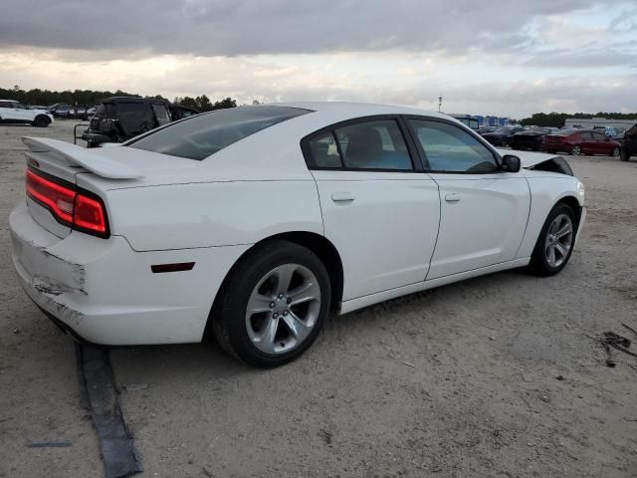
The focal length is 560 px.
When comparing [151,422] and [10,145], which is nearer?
[151,422]

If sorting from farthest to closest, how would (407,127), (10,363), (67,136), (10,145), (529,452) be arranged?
(67,136)
(10,145)
(407,127)
(10,363)
(529,452)

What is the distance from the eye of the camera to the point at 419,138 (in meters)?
3.87

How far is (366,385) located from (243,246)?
1019 millimetres

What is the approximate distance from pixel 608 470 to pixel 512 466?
1.39 ft

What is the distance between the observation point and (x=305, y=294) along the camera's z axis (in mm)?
3191

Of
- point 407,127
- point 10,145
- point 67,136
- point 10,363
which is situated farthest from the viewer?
point 67,136

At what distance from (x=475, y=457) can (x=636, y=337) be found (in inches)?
81.4

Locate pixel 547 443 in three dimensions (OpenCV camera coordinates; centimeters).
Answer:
(106, 95, 258)

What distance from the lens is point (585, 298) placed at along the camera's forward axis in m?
4.58

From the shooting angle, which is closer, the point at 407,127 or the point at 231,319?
the point at 231,319

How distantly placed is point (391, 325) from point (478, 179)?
1.26 meters

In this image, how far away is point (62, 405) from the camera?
8.91 ft

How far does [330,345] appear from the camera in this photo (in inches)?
139

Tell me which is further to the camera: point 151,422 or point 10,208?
point 10,208

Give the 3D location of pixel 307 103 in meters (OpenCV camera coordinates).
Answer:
(-0.08, -0.96, 3.94)

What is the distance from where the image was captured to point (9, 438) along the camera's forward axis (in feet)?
7.98

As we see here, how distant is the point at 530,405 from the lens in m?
2.89

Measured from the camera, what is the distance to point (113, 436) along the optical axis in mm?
2482

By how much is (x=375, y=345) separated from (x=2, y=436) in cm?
208

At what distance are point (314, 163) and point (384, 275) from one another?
879 mm

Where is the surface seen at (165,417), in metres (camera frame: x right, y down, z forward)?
(-0.73, 0.86, 2.67)

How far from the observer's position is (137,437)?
8.18ft
